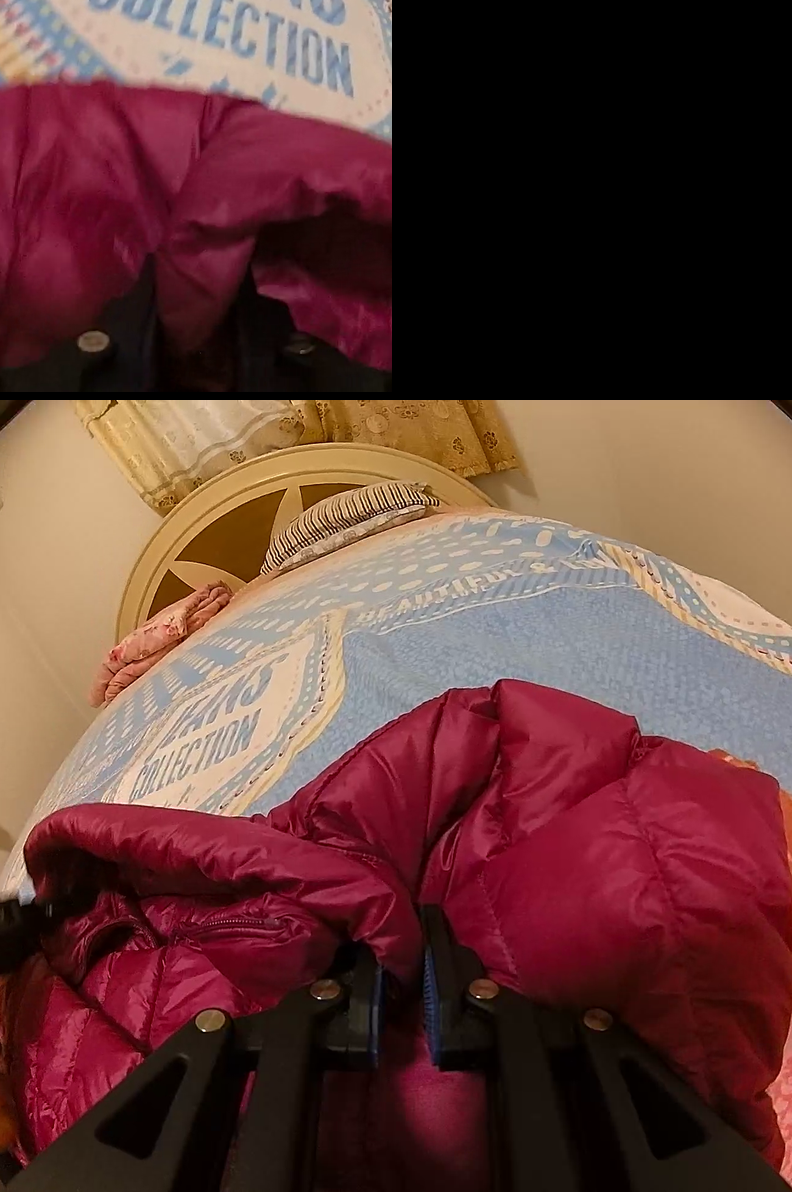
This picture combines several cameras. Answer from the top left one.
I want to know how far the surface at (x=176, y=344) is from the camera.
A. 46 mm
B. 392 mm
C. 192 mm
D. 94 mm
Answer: D
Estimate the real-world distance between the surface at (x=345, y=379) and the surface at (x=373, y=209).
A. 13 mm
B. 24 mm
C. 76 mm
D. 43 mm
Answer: D
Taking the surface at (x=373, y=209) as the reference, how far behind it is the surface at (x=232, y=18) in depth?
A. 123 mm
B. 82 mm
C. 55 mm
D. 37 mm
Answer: A
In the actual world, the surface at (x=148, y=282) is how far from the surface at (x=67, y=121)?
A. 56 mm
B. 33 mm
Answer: A
